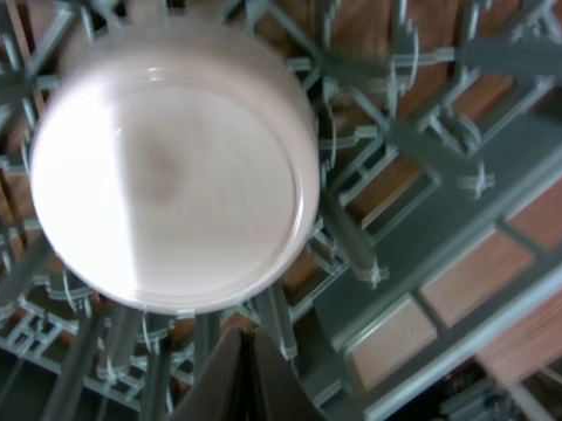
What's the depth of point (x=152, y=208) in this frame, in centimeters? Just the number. 12.5
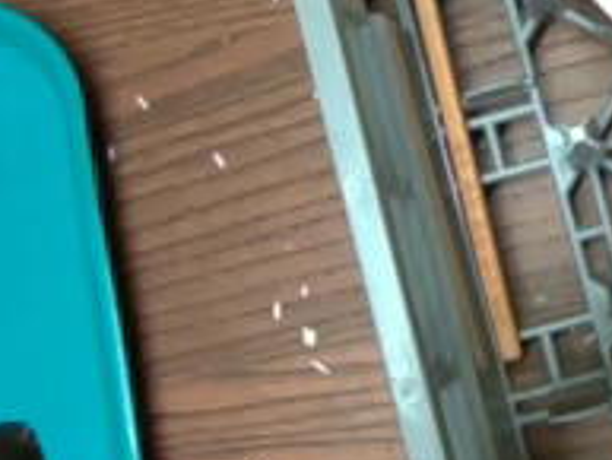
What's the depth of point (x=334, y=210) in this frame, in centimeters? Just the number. 37.2
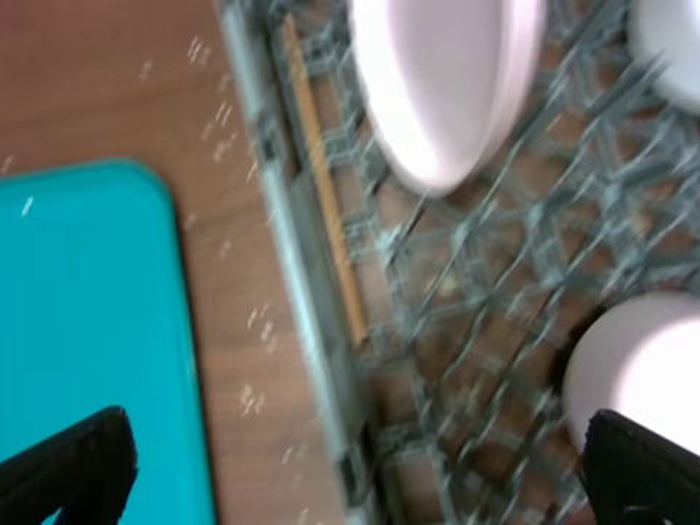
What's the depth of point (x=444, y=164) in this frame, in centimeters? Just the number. 25.4
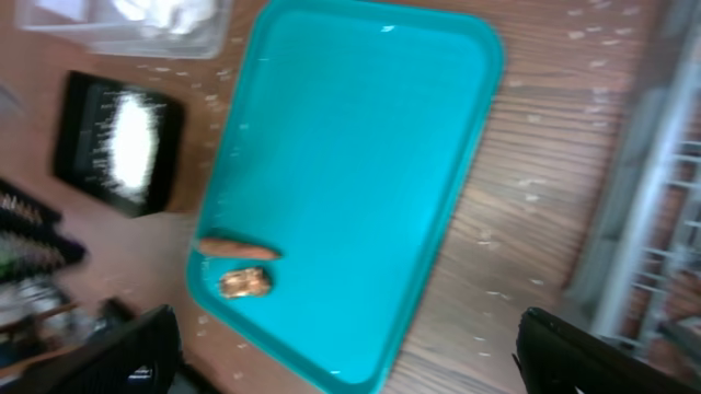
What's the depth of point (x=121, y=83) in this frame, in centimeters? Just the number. 58.4
